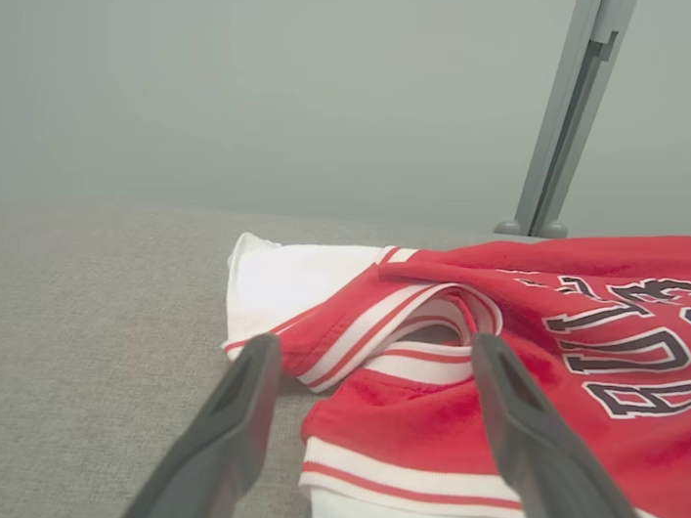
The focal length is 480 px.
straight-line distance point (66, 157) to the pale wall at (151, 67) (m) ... 0.18
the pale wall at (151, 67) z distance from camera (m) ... 0.62
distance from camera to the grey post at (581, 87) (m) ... 0.62
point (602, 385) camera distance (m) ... 0.23
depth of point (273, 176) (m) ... 0.70
